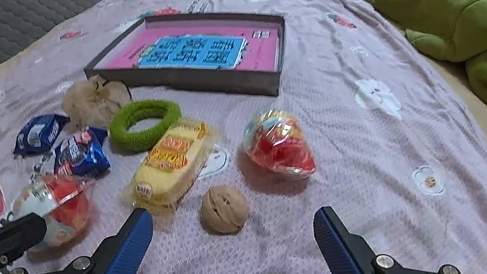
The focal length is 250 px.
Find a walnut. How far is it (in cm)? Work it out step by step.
Location: (224, 210)
Edges: (200, 210), (249, 210)
Size in pixels = 249 - 200 = 49 px
Actual size ~ 3.4 cm
Depth = focal length * actual size / size in pixels = 250 * 3.4 / 49 = 17.3 cm
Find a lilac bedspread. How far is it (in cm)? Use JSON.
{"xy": [360, 185], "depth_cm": 19.3}
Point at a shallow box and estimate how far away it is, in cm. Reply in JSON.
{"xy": [196, 84], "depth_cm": 31.7}
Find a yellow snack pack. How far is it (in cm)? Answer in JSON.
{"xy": [171, 169], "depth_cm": 18.2}
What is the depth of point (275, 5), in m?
0.576
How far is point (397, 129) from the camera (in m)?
0.242
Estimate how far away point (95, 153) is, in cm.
20.7
